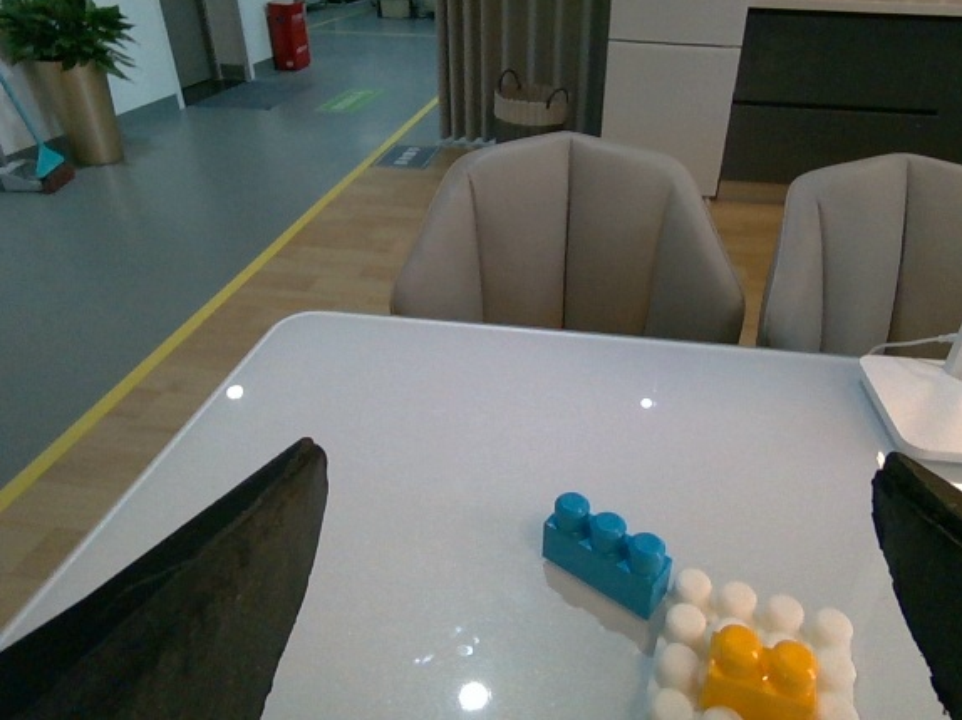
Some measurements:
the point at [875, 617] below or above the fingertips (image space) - below
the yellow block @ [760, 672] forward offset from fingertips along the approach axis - 16cm
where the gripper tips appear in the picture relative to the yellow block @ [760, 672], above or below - above
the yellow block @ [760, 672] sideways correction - right 12cm
